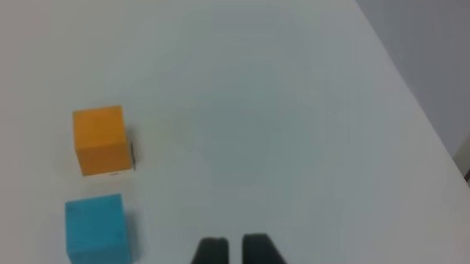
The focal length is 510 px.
- Would moving the gripper left in the camera's view bring it closer to the blue cube at (x=97, y=236)? Answer in JSON.
- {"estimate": "yes"}
- Would a leftward sideways sweep of the gripper, in the camera's view, be the direction that could clip the orange block at (x=100, y=144)? Answer in JSON.
- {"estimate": "yes"}
